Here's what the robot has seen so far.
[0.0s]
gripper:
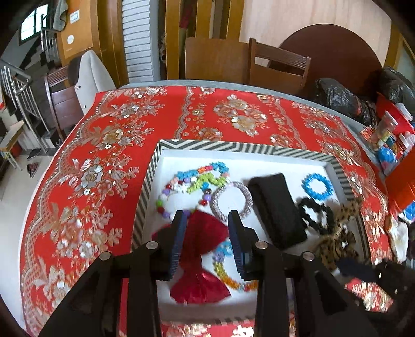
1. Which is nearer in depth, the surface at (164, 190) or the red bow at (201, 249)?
red bow at (201, 249)
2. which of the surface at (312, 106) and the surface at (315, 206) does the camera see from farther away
surface at (312, 106)
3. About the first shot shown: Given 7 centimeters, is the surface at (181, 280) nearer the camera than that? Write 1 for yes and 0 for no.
0
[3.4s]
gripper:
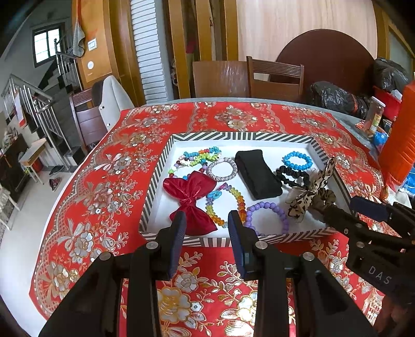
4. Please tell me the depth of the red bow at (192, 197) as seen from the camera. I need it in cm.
23.3
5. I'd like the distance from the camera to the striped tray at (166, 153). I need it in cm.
30.2
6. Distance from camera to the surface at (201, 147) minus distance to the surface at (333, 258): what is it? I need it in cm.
19.2
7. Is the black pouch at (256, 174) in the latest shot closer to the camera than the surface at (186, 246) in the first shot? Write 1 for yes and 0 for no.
0
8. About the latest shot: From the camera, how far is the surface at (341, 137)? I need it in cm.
38.3
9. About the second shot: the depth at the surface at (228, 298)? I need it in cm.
14.7
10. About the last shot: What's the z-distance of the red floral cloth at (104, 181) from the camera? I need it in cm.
29.7
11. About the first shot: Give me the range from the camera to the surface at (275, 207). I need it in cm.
18.1
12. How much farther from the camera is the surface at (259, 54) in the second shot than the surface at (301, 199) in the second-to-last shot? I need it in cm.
65.3
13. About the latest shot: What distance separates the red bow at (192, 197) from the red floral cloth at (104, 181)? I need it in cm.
21.6
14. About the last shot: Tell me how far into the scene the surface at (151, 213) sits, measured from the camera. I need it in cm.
21.9
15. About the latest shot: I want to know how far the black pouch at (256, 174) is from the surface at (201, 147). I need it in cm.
14.8
